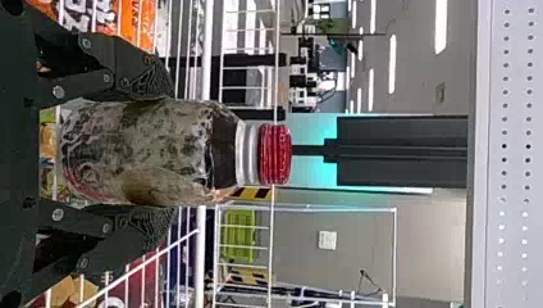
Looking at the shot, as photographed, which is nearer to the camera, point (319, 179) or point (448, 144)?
point (448, 144)

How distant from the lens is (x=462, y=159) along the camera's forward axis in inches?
48.76

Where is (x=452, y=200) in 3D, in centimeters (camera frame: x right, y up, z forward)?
(119.3, -31.6, 181.2)

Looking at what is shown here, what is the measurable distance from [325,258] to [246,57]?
143.1 cm

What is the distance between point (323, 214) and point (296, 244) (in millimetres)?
288

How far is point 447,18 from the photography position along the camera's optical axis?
11.085ft

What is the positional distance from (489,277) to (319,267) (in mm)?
1750

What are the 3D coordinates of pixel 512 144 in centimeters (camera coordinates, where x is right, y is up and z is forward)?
(28.3, 1.0, 32.2)

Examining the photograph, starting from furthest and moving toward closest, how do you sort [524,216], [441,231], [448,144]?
[441,231], [448,144], [524,216]

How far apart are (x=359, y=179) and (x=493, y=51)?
102.0 centimetres

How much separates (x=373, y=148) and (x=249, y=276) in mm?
1315

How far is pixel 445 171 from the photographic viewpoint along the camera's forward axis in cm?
125.2

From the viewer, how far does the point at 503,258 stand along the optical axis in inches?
12.70

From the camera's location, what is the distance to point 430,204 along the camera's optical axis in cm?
183.2

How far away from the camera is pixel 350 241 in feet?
6.267

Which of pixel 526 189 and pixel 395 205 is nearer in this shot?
pixel 526 189

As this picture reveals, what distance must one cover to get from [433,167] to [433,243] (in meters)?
0.844

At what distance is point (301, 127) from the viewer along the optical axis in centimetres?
202.9

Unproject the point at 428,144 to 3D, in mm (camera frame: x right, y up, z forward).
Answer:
(709, 38, 1248)

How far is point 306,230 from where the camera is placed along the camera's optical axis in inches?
77.60

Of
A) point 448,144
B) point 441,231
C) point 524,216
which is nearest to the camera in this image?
point 524,216

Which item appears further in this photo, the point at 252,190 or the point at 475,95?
the point at 252,190

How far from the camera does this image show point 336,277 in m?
1.919
